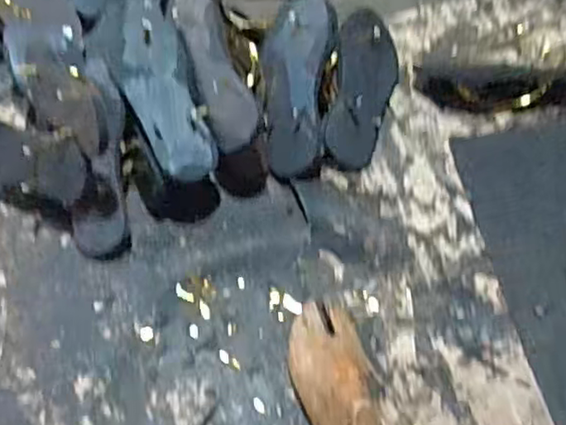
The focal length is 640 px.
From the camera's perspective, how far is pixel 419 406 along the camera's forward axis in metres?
0.657

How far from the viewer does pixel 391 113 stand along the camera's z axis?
85.1cm

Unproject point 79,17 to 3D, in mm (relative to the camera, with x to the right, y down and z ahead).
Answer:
(-287, -273, 882)

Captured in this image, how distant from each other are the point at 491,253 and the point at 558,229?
0.085m

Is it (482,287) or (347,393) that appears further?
(482,287)

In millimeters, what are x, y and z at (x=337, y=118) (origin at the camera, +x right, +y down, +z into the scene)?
(68, -119, 812)

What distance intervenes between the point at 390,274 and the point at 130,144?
13.66 inches

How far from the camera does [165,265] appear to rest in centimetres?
72.0

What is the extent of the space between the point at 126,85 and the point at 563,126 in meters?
0.556

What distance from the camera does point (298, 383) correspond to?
64.7 cm

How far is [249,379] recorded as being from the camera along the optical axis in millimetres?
668

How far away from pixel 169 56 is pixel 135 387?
0.393 m

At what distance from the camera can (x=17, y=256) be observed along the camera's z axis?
730 mm

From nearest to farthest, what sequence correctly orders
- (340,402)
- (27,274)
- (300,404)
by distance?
(340,402) → (300,404) → (27,274)

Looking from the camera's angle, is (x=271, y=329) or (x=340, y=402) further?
(x=271, y=329)

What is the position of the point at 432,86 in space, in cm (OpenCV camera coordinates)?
(19.6, -16.5, 85.6)

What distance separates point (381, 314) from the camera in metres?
0.714

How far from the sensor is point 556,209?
0.770m

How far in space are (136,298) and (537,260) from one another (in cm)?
45.2

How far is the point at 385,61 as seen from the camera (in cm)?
87.7

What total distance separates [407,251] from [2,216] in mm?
489

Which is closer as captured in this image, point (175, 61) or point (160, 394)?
point (160, 394)

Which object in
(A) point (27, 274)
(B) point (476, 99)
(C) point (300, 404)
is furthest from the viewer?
(B) point (476, 99)
